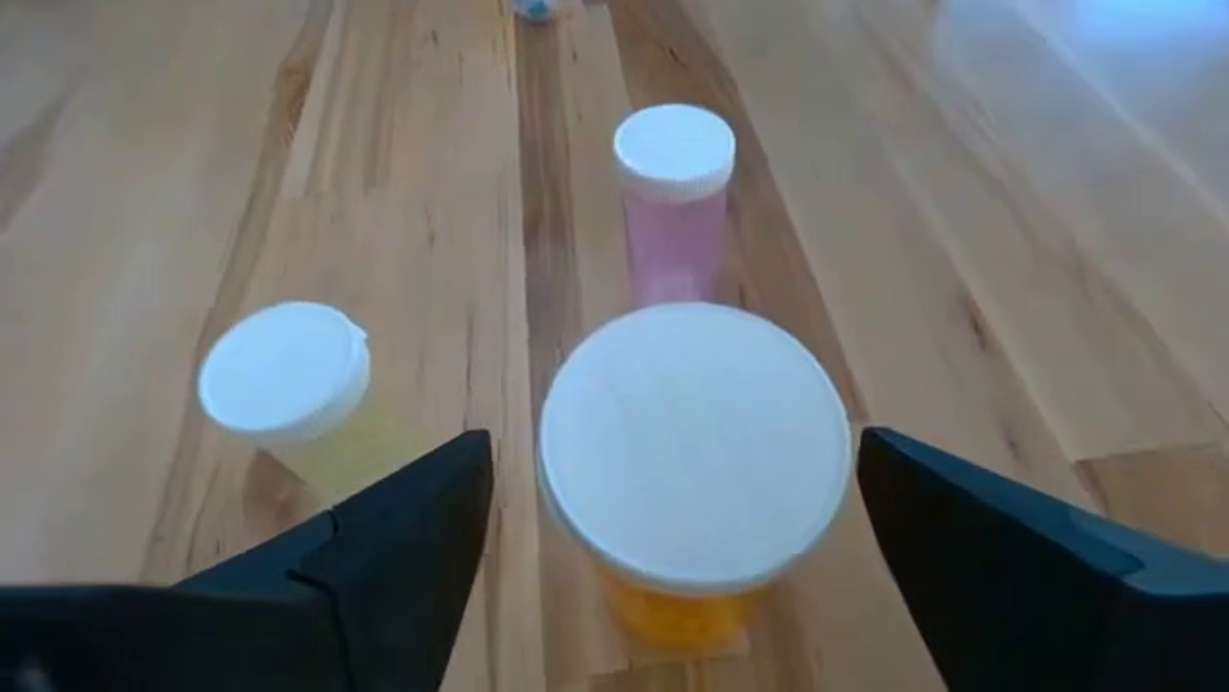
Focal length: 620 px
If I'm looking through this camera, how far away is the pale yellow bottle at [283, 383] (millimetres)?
102 mm
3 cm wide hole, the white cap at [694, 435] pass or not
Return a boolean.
false
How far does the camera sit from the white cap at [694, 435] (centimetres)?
8.7 cm
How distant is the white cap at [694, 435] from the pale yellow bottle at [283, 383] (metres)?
0.068 m
